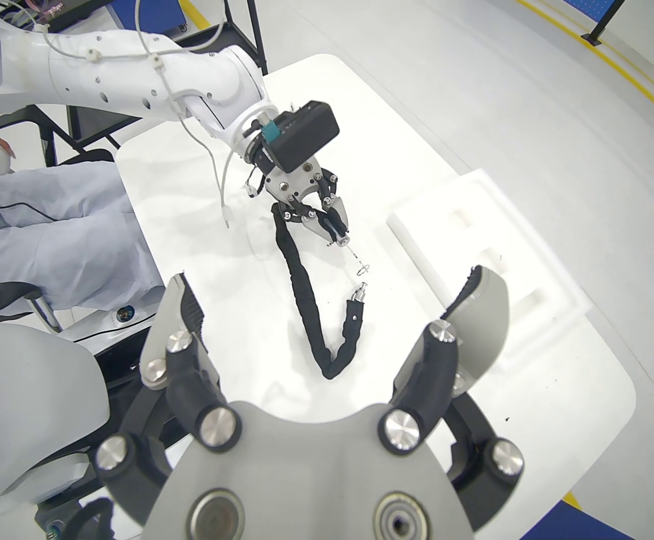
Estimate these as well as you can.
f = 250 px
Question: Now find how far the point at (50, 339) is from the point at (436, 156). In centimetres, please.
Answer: 74.7 centimetres.

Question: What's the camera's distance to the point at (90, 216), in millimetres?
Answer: 548 millimetres.

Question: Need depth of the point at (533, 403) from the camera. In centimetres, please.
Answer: 35.2 centimetres.

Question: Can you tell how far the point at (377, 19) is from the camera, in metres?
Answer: 1.681 metres.

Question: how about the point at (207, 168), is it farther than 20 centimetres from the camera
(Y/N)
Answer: Y.

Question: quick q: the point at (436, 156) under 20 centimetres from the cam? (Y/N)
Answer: N.

